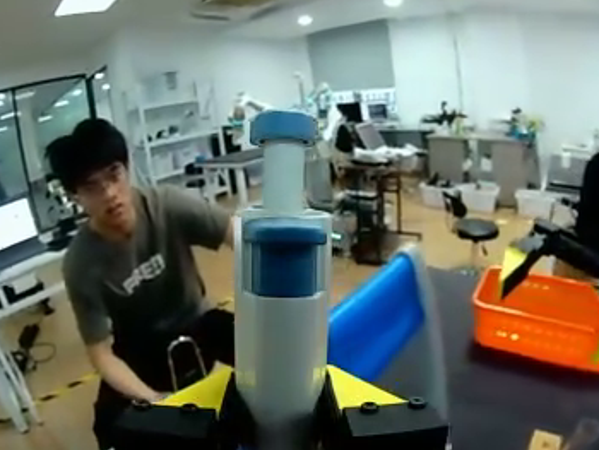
Distance, the pipette near [279, 295] to the spot at pixel [295, 390]?
25 mm
What's the distance between the spot at pixel [512, 132] and the spot at pixel [204, 257]?
3458 mm
At what distance from the camera does the pipette near [279, 295] appear?
80 mm
does the spot at pixel [21, 213] sit closer to the lens than the spot at pixel [276, 308] does
True or false?
false
Where along the depth axis is the spot at pixel [295, 390], counting from the camera?
83 mm
What is the depth value of the spot at pixel [512, 132]?
3424 mm
Tell me if the spot at pixel [168, 360] is farther away than the spot at pixel [204, 257]. True or false?
false
distance camera the spot at pixel [115, 332]
974 mm
